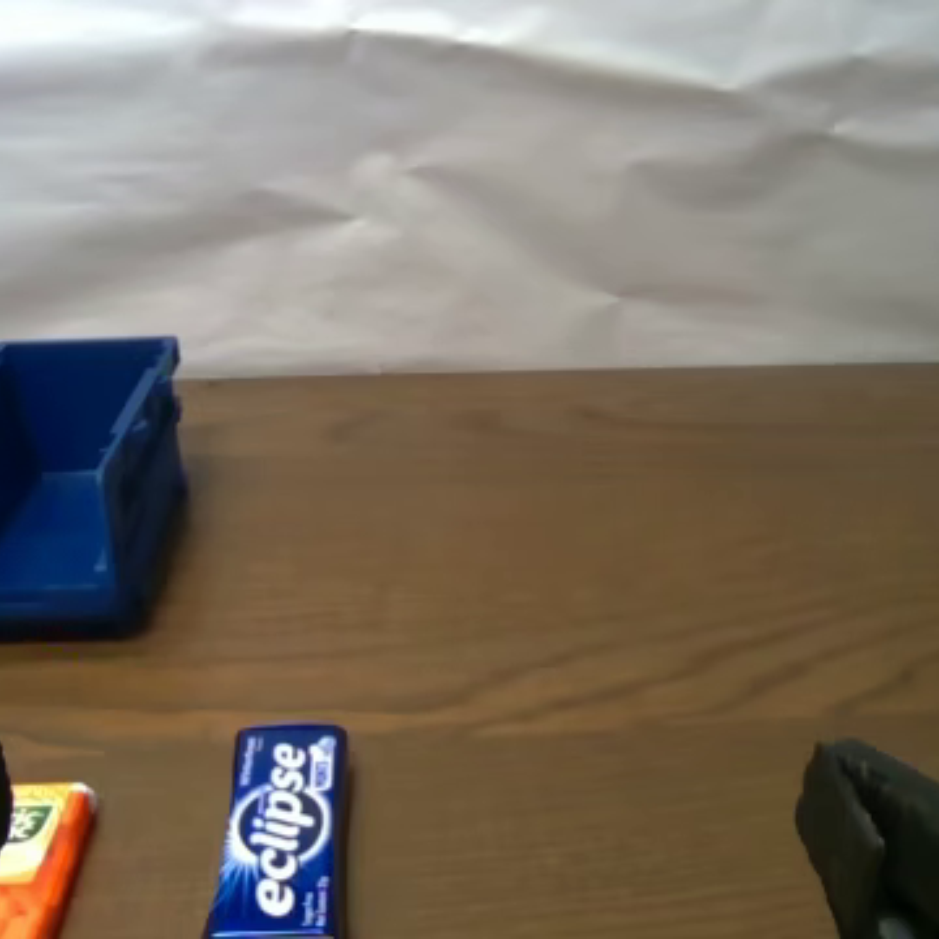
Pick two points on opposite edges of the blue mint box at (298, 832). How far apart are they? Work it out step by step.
True size ~ 3.5 cm
Opposite edges: (227, 830), (342, 834)
Size in the image = sqrt((342 - 227)**2 + (834 - 830)**2) = 115 px
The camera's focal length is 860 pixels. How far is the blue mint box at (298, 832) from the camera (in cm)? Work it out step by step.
Distance = focal length * true size / size in the image = 860 * 3.5 / 115 = 26.2 cm
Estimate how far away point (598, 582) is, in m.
0.411
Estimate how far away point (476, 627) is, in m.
0.381
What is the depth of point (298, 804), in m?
0.270
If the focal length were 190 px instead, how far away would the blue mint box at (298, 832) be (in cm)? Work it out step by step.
Distance = focal length * true size / size in the image = 190 * 3.5 / 115 = 5.8 cm
